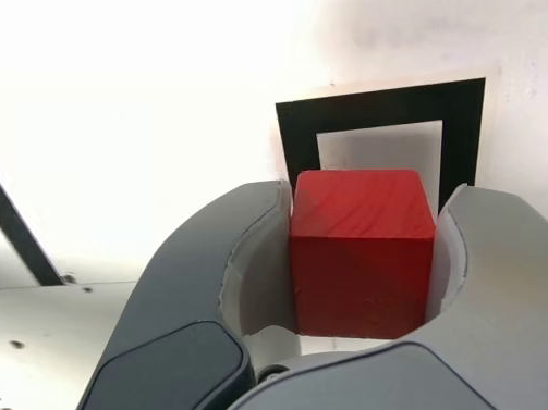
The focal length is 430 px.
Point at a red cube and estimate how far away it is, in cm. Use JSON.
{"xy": [386, 283], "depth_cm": 11.3}
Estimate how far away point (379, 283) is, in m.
0.11
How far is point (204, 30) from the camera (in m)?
0.19
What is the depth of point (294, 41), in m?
0.19
